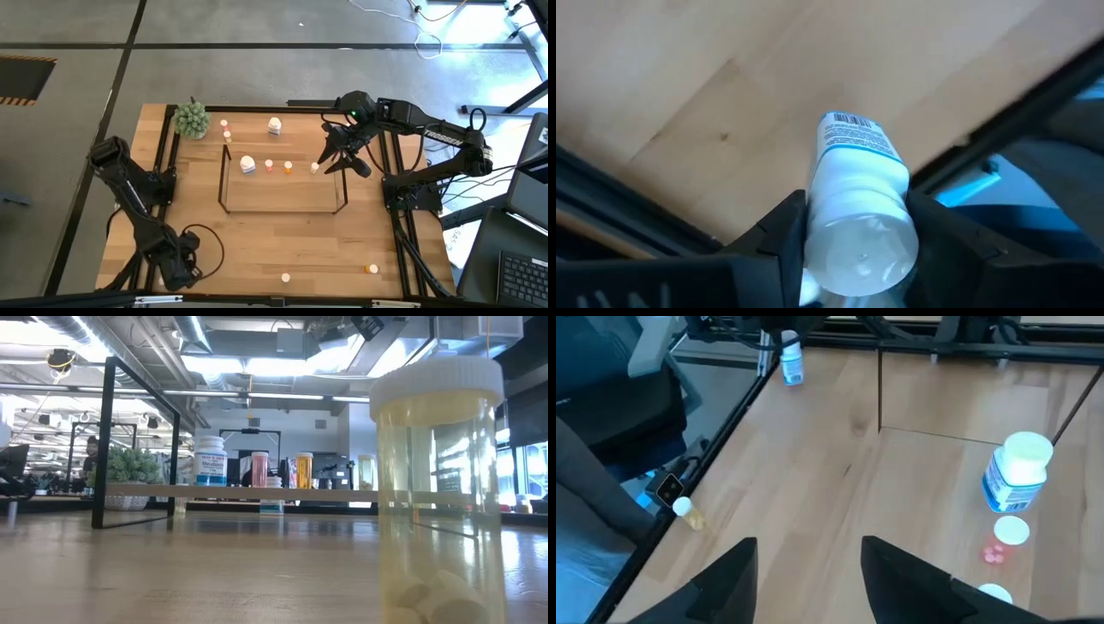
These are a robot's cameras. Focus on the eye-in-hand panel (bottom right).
What's the camera's distance to the white blue-labelled bottle at column 1015, row 472? A rough figure will do.
=> Around 32 cm.
What's the z-distance of the white cap at column 1011, row 529 from the camera? A rough figure will do.
=> Roughly 29 cm.
Tell me how long the white blue-labelled bottle at column 1015, row 472 is, end to end. A rough figure will do.
=> 9 cm.
